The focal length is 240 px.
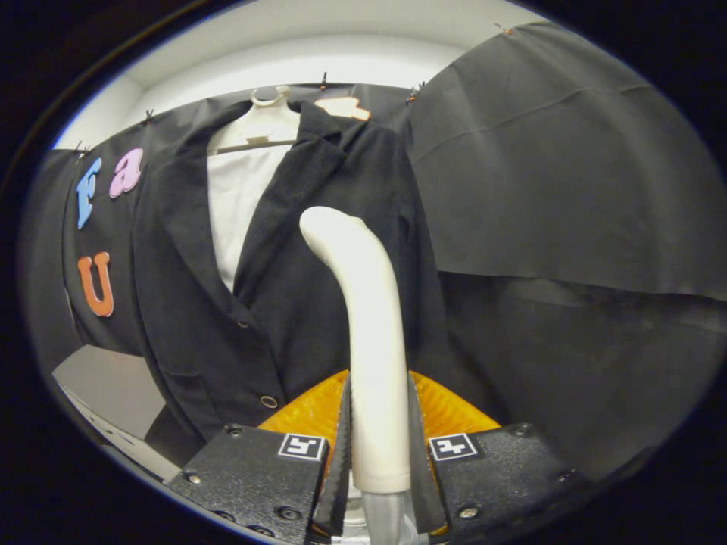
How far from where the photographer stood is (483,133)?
40.5 centimetres

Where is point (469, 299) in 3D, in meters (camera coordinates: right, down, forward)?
(0.256, 0.075, 0.552)

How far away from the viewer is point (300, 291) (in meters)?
0.249

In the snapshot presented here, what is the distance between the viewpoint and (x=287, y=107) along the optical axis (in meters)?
0.257

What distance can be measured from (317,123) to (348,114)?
1.963ft

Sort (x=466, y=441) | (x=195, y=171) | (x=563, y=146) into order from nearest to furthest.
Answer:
1. (x=466, y=441)
2. (x=195, y=171)
3. (x=563, y=146)

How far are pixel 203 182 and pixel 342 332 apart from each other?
0.261 meters

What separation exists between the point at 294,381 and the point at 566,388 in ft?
1.532

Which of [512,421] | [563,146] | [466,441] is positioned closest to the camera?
[466,441]

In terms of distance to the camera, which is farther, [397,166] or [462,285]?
[462,285]

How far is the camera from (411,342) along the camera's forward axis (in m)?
0.276

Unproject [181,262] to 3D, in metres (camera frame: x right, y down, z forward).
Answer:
(-0.201, -0.014, 0.211)

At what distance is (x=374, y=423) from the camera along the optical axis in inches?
3.53

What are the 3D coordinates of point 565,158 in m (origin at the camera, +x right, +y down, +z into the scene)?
(0.321, -0.220, 0.246)

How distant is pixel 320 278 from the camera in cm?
25.2

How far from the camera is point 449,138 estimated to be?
1.711 feet

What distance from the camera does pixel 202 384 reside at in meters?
0.220

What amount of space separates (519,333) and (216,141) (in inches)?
25.22

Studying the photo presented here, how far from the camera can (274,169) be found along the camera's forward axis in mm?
240

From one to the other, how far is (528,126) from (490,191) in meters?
0.190

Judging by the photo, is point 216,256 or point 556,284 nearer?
point 216,256

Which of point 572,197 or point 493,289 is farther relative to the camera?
point 493,289

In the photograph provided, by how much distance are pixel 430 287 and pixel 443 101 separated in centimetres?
64.9
